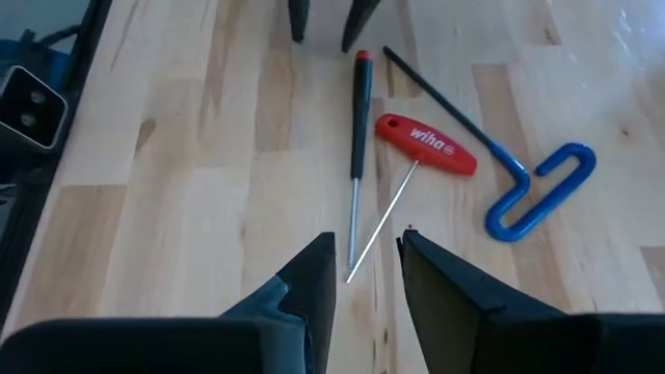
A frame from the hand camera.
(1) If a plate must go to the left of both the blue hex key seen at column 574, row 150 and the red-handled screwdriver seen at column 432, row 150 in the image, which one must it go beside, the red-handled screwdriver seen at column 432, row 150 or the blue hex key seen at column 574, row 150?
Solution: The red-handled screwdriver.
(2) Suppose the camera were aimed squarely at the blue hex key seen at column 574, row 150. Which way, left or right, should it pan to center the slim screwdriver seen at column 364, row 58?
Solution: Left.
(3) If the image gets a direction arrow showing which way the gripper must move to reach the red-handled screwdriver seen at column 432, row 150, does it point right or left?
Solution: Right.
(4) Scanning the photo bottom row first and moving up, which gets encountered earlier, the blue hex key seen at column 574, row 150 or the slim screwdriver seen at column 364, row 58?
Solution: The blue hex key.
